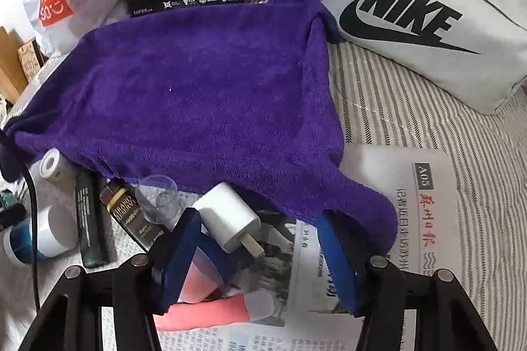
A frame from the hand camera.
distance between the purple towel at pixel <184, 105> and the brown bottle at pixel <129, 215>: 4.0 inches
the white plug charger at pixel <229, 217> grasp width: 1.0 inches
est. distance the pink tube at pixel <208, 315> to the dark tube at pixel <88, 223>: 4.2 inches
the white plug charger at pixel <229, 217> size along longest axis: 1.7 inches
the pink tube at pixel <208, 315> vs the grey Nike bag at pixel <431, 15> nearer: the pink tube
